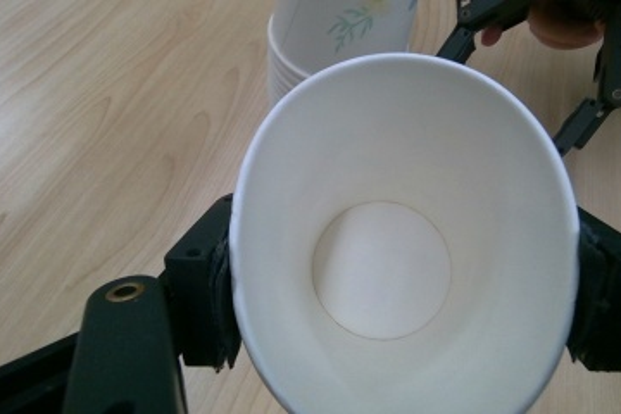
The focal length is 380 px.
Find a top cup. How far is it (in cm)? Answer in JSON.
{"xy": [326, 30], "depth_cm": 15.5}
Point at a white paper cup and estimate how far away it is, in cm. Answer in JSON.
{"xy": [404, 235], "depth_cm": 13.5}
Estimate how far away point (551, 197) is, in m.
0.079
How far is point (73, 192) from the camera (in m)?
0.226
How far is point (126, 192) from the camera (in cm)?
23.2
